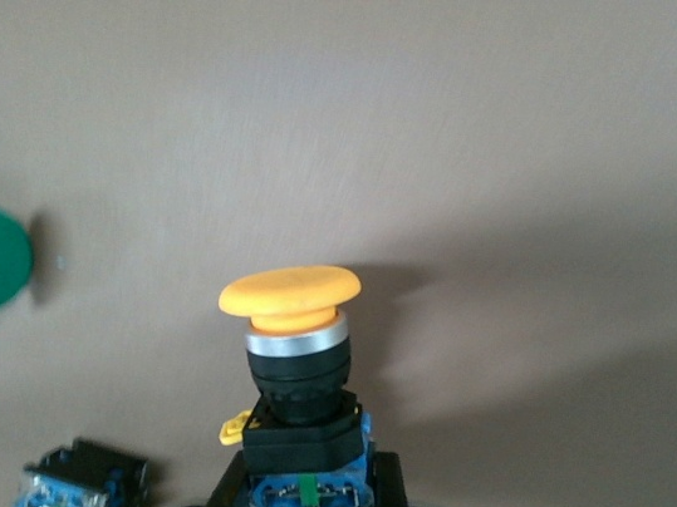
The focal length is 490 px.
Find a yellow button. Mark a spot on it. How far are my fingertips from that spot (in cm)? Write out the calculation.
Where the fingertips would meet: pixel (319, 479), depth ≈ 16.4 cm
Yellow button: pixel (290, 300), depth ≈ 12.7 cm
Ahead = object depth - fingertip depth = 12.7 - 16.4 = -3.7 cm
Right of the fingertips ≈ -0.5 cm
Down from the fingertips ≈ -6.0 cm
Total distance = √(ahead² + right² + down²) = √((-3.7)² + (-0.5)² + (-6.0)²) = 7.1 cm
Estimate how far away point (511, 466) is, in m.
0.176
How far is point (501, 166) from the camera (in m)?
0.160
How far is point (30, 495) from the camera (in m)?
0.189
